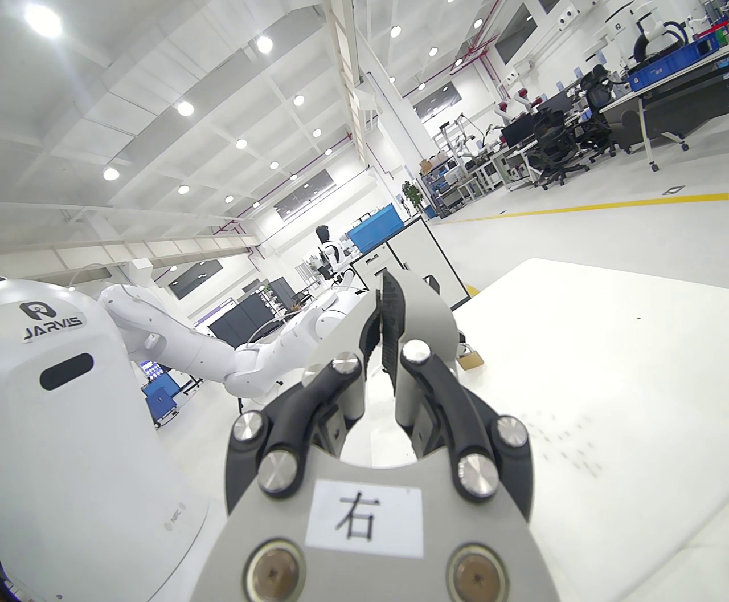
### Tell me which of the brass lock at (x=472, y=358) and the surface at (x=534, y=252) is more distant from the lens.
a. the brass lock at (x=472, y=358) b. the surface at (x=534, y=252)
b.

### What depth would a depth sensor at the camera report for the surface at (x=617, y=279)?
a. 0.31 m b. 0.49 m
b.

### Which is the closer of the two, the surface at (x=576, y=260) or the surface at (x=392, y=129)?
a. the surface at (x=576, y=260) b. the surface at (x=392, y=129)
a.

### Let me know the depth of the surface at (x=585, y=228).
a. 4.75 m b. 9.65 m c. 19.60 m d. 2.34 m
d.

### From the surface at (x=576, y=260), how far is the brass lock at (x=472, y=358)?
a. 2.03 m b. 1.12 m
a.

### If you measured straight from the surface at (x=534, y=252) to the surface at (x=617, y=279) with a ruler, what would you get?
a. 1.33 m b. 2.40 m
b.

